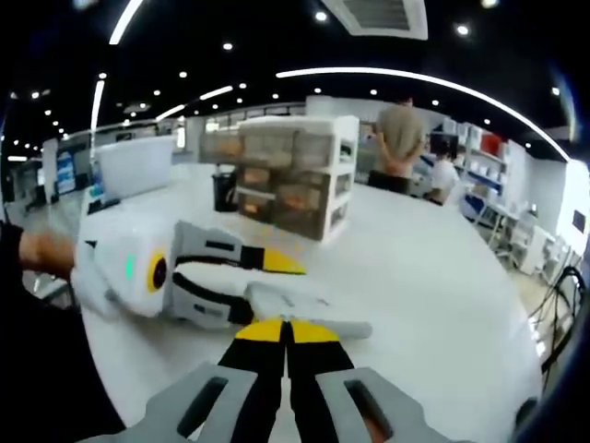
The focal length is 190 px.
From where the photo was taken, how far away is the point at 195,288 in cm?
16.1

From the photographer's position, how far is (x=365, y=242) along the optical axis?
1.269 ft

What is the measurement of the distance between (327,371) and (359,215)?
51.9 centimetres

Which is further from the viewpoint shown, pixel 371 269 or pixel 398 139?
pixel 398 139

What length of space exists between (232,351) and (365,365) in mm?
148

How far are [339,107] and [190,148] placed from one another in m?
4.504

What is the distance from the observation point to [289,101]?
14.571 ft

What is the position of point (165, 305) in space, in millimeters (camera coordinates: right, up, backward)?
(-104, -64, -130)

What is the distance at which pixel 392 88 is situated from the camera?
3.083 meters

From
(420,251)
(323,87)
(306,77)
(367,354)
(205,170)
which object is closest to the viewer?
(367,354)

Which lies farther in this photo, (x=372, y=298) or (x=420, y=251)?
(x=420, y=251)

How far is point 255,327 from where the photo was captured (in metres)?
0.093

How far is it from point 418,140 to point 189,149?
19.747 ft

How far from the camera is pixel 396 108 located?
1.220 m

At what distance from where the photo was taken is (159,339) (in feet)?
0.496

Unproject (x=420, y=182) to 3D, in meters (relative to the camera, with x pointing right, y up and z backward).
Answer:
(1.679, 0.598, -2.062)

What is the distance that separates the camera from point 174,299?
0.469ft
